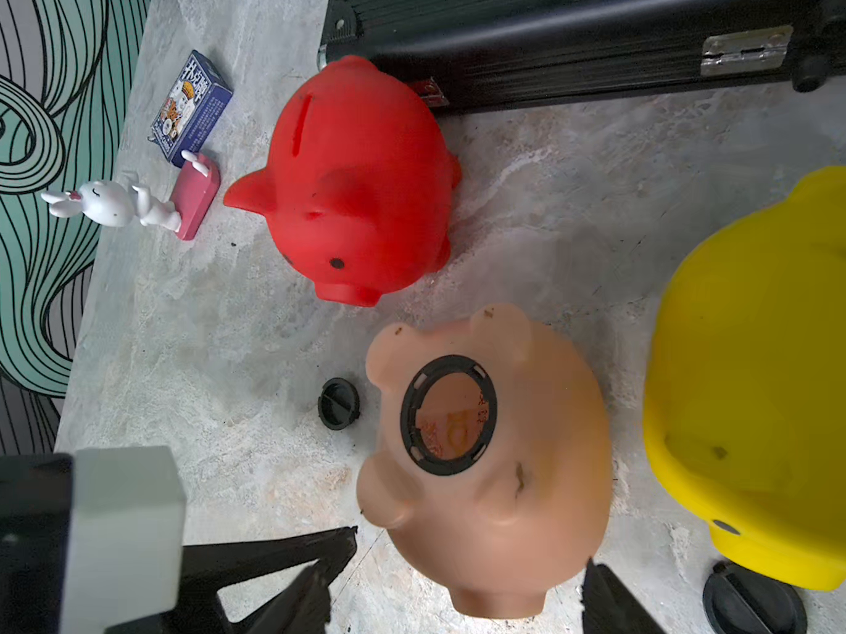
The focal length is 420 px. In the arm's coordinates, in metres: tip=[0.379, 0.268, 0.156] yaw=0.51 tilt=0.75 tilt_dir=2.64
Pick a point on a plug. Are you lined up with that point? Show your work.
Plug: at (754, 612)
Spot straight below the gripper: (522, 528)
Error right in the picture ≈ 0.080 m
Error up in the picture ≈ -0.042 m
Picture right, in the arm's axes = (cos(yaw), sin(yaw)) = (cos(0.51), sin(0.51)) = (0.873, 0.488)
Picture up, in the arm's axes = (-sin(yaw), cos(yaw)) = (-0.488, 0.873)
Move = error right × picture right + error up × picture up = 0.080 × (0.873, 0.488) + (-0.042) × (-0.488, 0.873) = (0.090, 0.002) m
Goal = tip + move = (0.379, 0.268) + (0.090, 0.002) = (0.469, 0.270) m
Length of the move = √(0.090² + 0.002²) = 0.090 m
Lined up (within 0.02 m)? 0.090 ≥ 0.02, so no
